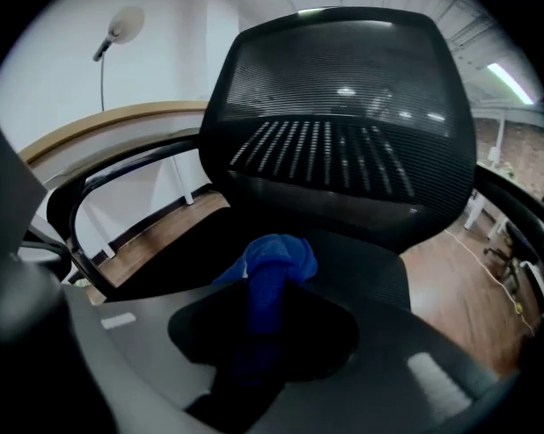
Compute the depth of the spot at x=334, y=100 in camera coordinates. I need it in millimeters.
approximately 149 millimeters
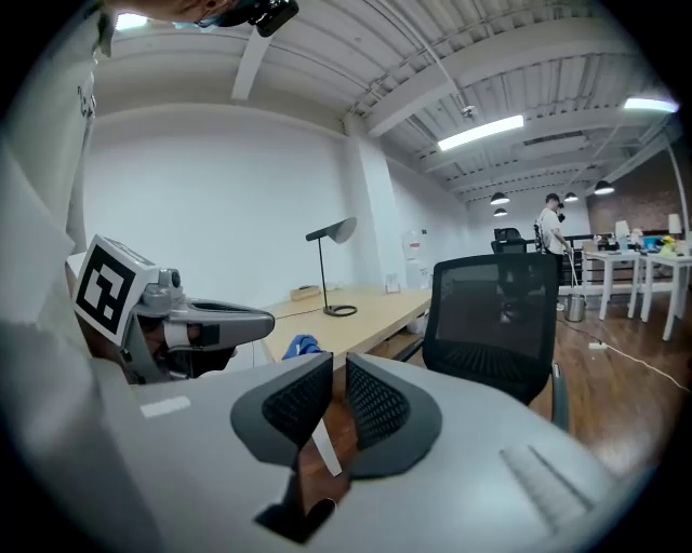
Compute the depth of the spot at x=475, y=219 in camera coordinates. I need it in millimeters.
approximately 4198 millimeters
